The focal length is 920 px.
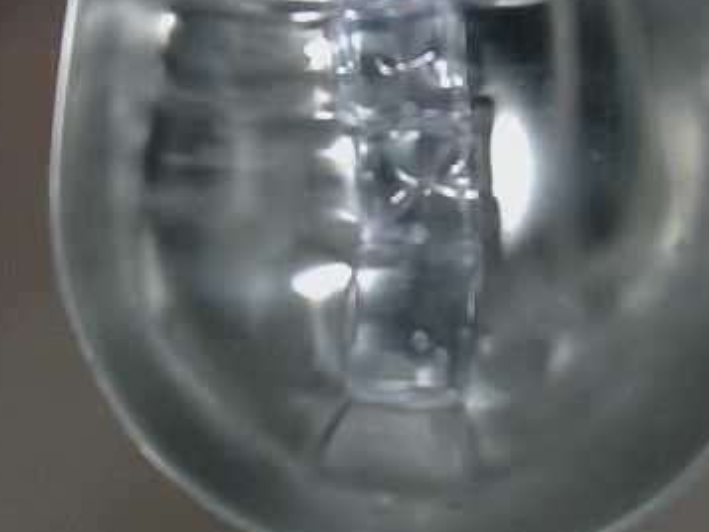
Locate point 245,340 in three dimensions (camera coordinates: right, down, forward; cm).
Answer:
(-1.6, 1.1, 13.3)

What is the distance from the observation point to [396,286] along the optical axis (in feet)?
0.444

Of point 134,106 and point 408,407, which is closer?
point 408,407

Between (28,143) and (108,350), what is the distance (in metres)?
0.262

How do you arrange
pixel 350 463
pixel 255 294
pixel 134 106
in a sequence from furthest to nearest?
pixel 134 106 → pixel 255 294 → pixel 350 463

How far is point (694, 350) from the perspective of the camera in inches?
4.71

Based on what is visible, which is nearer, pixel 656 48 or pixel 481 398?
pixel 481 398

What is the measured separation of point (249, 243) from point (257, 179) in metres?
0.014

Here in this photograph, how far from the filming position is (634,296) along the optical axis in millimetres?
126

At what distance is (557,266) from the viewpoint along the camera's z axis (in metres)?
0.134

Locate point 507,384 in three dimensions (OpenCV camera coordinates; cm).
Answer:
(2.1, 1.6, 12.3)

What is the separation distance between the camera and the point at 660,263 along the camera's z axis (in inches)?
5.02

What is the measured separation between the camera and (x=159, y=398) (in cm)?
12.3

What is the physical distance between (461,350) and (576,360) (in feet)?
0.052

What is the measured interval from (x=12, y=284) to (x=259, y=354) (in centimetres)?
26.0

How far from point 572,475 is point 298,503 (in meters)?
0.034

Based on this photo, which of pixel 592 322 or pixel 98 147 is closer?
pixel 592 322

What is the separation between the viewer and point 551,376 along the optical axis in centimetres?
12.2

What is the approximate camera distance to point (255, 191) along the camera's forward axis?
149 millimetres

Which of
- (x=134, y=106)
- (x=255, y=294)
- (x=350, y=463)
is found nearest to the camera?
(x=350, y=463)

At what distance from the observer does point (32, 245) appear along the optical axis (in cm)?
36.3

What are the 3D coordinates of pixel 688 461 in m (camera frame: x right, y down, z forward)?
(0.042, 0.024, 0.115)
